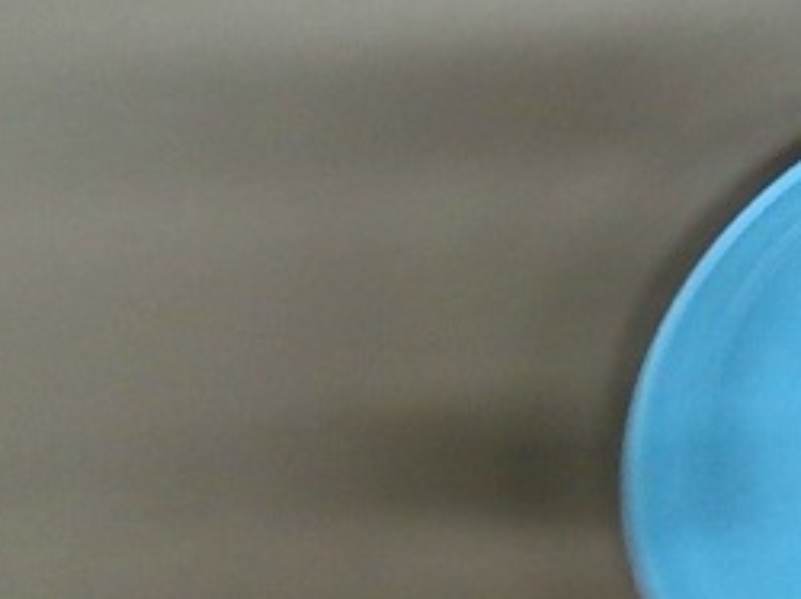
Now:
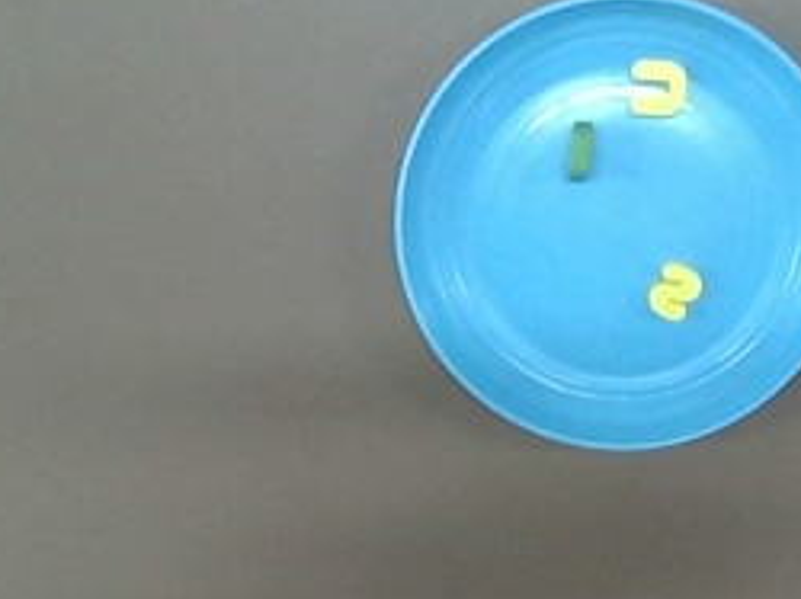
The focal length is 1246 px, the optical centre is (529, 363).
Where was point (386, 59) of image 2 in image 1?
[600, 158]
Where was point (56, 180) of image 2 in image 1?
[15, 356]
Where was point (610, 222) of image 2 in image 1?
out of view
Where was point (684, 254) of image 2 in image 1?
out of view
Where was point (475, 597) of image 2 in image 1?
out of view
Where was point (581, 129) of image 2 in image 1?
out of view
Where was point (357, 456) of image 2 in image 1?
out of view
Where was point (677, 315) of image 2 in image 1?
out of view
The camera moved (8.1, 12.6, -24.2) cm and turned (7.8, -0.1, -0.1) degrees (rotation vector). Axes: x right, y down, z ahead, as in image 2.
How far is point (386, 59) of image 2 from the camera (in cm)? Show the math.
In image 1: (600, 158)
Lens distortion: small
With the camera's turn undone = (600, 158) rotated by (-7.8, 0.1, 0.1) degrees = (601, 330)
Disparity in y = 330 - 59 = 271 px
Pixels from centre = 330 - 363 = -33 px
Depth = (focal length · move down - pixels from centre · move ahead) / disparity = (1246 · 12.6 - (-33) · (-24.2)) / 271 = (15699.6 - 798.6) / 271 = 14901 / 271 = 55.0 cm
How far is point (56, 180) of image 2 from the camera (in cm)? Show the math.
In image 1: (15, 356)
Lens distortion: small
With the camera's turn undone = (15, 356) rotated by (-7.8, 0.1, 0.1) degrees = (13, 526)
Disparity in y = 526 - 180 = 346 px
Pixels from centre = 526 - 363 = 163 px
Depth = (focal length · move down - pixels from centre · move ahead) / disparity = (1246 · 12.6 - 163 · (-24.2)) / 346 = (15699.6 - (-3944.6)) / 346 = 19644.2 / 346 = 56.8 cm
